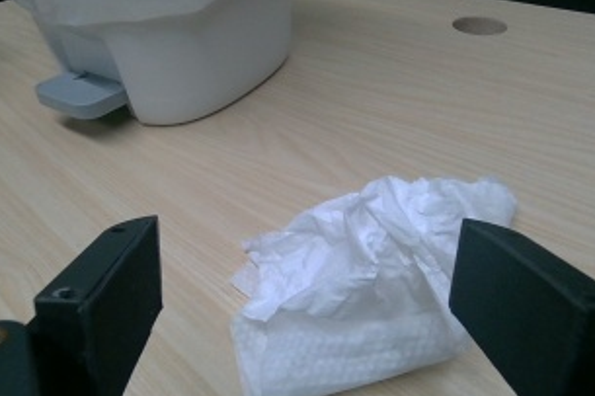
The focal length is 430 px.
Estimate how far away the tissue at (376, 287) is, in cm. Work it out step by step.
True size ≈ 7.2 cm
Opposite edges: (349, 193), (401, 373)
Size in the image = √((401 - 349)² + (373 - 193)²) = 187 px
Depth = focal length · true size / size in the image = 430 · 7.2 / 187 = 16.6 cm
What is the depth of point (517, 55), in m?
0.356
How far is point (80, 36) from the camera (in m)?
0.278
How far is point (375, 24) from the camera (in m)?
0.424
